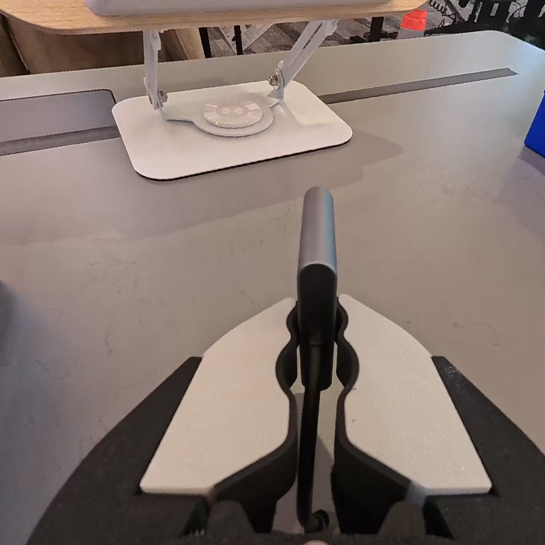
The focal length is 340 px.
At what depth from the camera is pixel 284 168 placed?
1.159 feet

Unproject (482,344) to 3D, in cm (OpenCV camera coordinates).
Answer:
(13.9, 4.8, 20.3)

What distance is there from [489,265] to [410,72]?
0.39 meters

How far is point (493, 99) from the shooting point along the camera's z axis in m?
0.46

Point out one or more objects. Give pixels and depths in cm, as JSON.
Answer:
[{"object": "tabletop", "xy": [464, 271], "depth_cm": 24.9}, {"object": "grey hub", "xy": [317, 258], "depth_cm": 9.4}]

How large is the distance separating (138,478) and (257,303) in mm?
175

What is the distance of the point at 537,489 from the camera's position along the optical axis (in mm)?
50

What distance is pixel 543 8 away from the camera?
2.99m

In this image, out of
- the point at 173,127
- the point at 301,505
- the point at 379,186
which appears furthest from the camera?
the point at 173,127

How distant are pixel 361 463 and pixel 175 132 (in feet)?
1.28

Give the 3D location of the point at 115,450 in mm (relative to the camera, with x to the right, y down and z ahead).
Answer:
(-31, 37, 70)

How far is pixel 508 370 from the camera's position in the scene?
189mm

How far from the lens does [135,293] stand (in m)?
0.25

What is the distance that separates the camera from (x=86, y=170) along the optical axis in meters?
0.35

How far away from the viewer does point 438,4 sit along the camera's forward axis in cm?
334.4

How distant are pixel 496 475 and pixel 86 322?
23.7 cm

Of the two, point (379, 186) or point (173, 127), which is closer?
point (379, 186)
